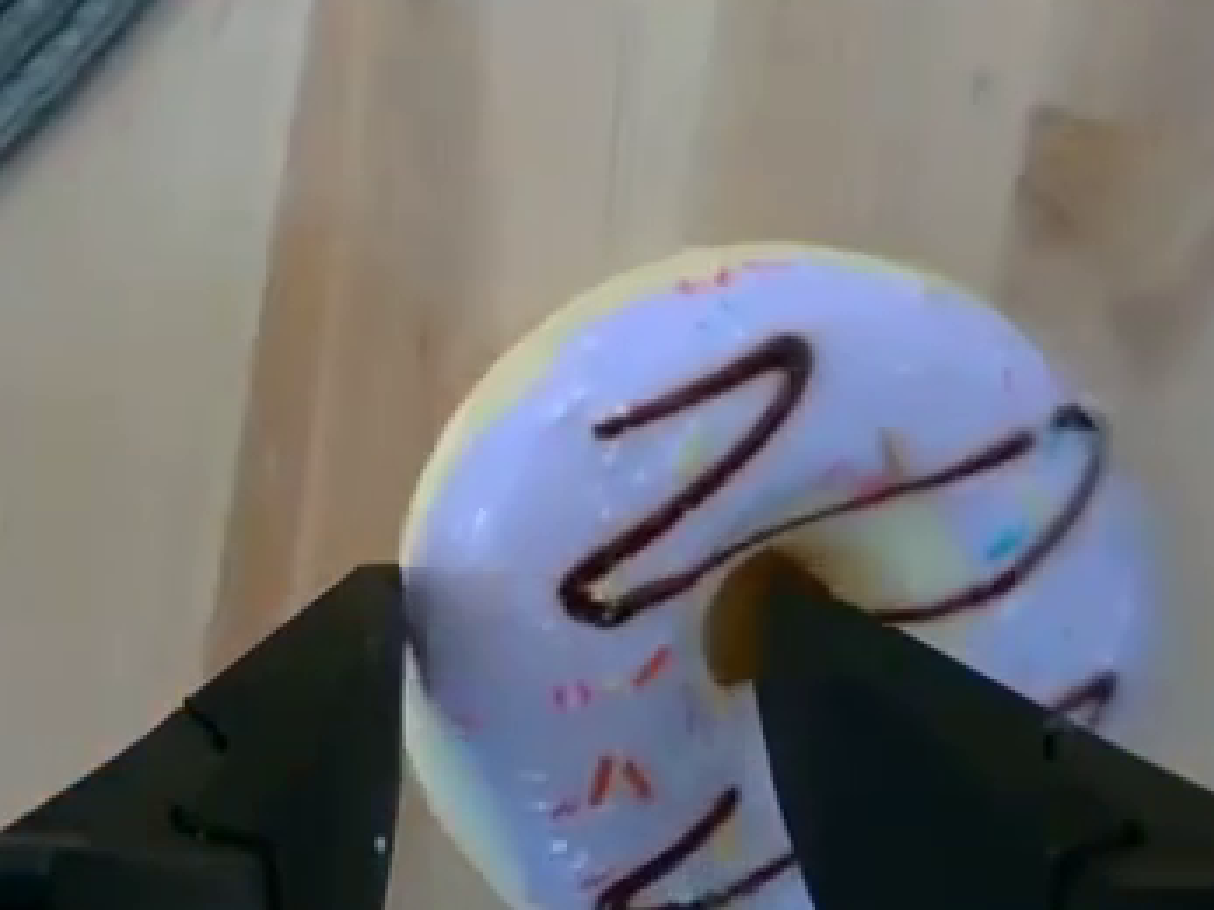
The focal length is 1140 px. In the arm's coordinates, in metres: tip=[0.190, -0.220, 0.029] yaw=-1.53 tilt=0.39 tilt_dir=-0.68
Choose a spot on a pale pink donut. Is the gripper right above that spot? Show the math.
Pale pink donut: at (554, 554)
Going straight down, the gripper lands at: (598, 623)
Gap right in the image: about -0.005 m
Gap up in the image: about 0.007 m
Image right, in the arm's axes = (cos(yaw), sin(yaw)) = (cos(-1.53), sin(-1.53)) = (0.041, -0.999)
Image up, in the arm's axes = (-sin(yaw), cos(yaw)) = (0.999, 0.041)
Move = gap right * image right + gap up * image up = -0.005 * (0.041, -0.999) + 0.007 * (0.999, 0.041) = (0.007, 0.005) m
Goal = tip + move = (0.190, -0.220) + (0.007, 0.005) = (0.197, -0.215) m
Length of the move = sqrt(0.007^2 + 0.005^2) = 0.009 m
Lined up (within 0.02 m)? 0.009 < 0.02, so yes
